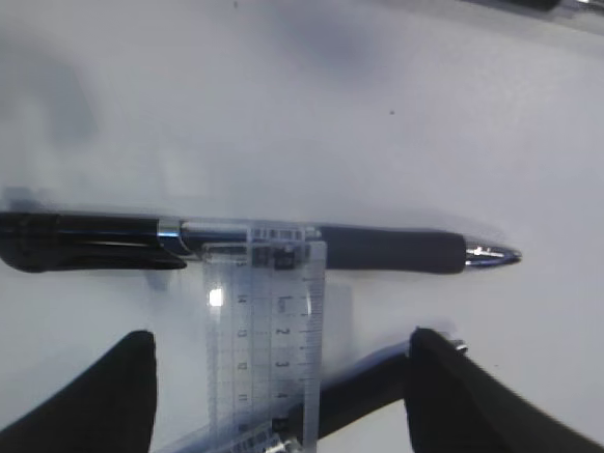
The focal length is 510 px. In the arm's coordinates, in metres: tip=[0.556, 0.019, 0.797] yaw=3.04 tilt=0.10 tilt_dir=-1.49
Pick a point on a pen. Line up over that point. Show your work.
Pen: pixel (35, 243)
Going straight down, the gripper lands at: (281, 327)
Offset right in the image ~ -0.064 m
Offset up in the image ~ 0.025 m
Image right, in the arm's axes = (cos(yaw), sin(yaw)) = (cos(3.04), sin(3.04)) = (-0.995, 0.101)
Image up, in the arm's axes = (-sin(yaw), cos(yaw)) = (-0.101, -0.995)
Move = offset right * image right + offset up * image up = -0.064 * (-0.995, 0.101) + 0.025 * (-0.101, -0.995) = (0.061, -0.031) m
Goal = tip + move = (0.556, 0.019) + (0.061, -0.031) = (0.617, -0.012) m
Length of the move = sqrt(0.061**2 + (-0.031)**2) = 0.068 m
Lined up before moving (within 0.02 m)? 0.068 >= 0.02, so no
